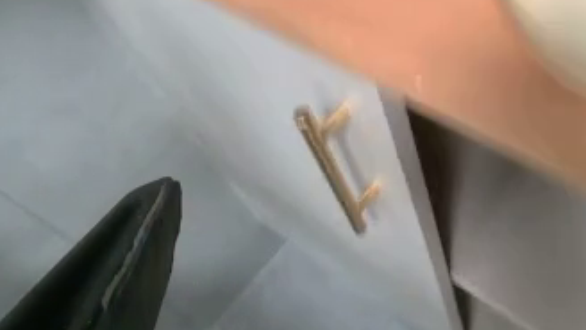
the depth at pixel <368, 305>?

984 mm

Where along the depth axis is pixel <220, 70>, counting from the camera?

468 mm

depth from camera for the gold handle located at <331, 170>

418 mm

